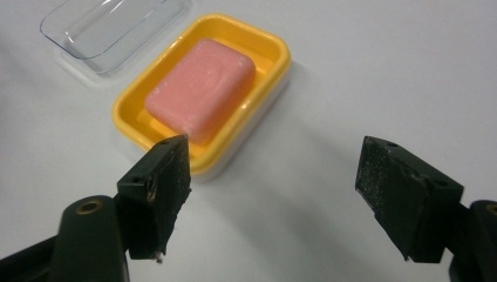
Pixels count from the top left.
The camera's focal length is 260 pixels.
The yellow dish at column 254, row 42 remains still. In the picture, must the pink soap bar at column 201, row 91 travel down or up to get to it?
1: down
2: up
2

Considering only width, is the pink soap bar at column 201, row 91 narrow enough to pass between fingers opened to 100mm?
1: No
2: Yes
2

